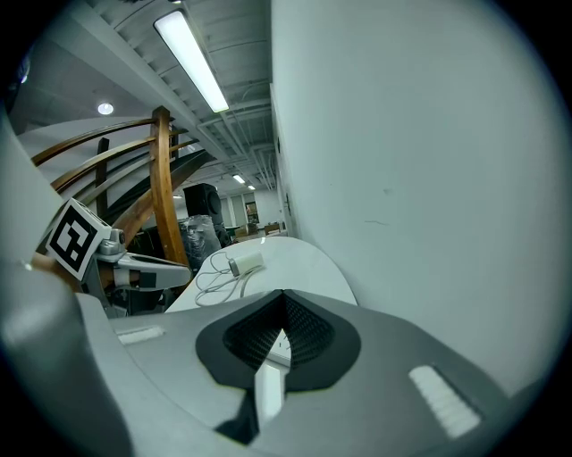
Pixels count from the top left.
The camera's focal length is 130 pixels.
Prompt: how far apart pixel <180, 145> and pixel <221, 120>
[metres] Leave out the unit.
Response: 0.61

Prompt: What's the spatial distance between pixel <182, 179> and pixel <349, 180> (metres)? Leave out the unit.
Response: 1.93

Prompt: How far is pixel <349, 180> from where the picture was taken (metres)? Leave out the unit.
Response: 0.26

Prompt: checking depth order, pixel <180, 145> or pixel <387, 180> nearer the camera?
Response: pixel <387, 180>

Prompt: Kindly provide the distance between pixel <322, 245> and pixel <205, 232>. [metres] Leave out the unit.
Response: 1.61

Prompt: From the camera's viewpoint, is pixel <322, 245> closer in than pixel <182, 179>?
Response: Yes.

Prompt: Tell me the distance from the camera to pixel <221, 120>. [metres] Leave out the unit.
Response: 1.44

